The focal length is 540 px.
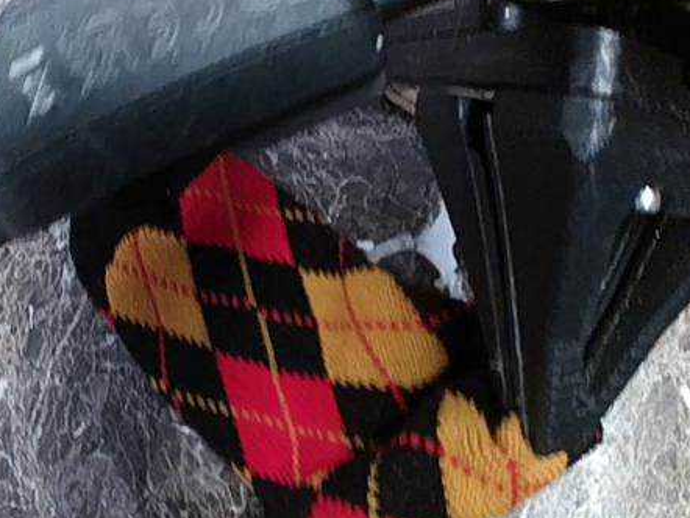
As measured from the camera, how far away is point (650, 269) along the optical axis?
0.318 feet

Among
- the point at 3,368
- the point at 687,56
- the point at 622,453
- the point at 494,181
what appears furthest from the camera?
the point at 3,368

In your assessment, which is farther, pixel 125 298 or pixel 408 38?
pixel 125 298

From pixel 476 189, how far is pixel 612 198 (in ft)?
0.09

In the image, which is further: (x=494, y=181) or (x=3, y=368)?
(x=3, y=368)

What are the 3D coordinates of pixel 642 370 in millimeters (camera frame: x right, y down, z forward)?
(91, 33, 144)

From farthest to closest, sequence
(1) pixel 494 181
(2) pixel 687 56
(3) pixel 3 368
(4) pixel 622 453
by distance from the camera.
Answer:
(3) pixel 3 368 > (4) pixel 622 453 > (1) pixel 494 181 > (2) pixel 687 56

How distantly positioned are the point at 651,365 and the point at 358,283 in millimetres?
95

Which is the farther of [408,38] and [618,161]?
[408,38]

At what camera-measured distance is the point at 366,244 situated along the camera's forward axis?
0.17m

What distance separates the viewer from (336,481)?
113mm

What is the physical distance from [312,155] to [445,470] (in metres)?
0.12

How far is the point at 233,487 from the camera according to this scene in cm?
14.3

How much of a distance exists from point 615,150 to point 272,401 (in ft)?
0.35

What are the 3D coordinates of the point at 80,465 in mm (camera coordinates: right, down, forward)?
(-87, 66, 150)

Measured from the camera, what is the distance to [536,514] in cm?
13.1

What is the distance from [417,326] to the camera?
0.14 metres

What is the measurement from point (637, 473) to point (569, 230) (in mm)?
104

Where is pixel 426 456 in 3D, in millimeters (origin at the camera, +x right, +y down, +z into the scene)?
(17, 42, 107)

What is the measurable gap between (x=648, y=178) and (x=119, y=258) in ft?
0.44

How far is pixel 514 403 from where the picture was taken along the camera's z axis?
0.348 ft

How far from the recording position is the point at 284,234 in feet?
0.50

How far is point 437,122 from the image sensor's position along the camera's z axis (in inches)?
3.70
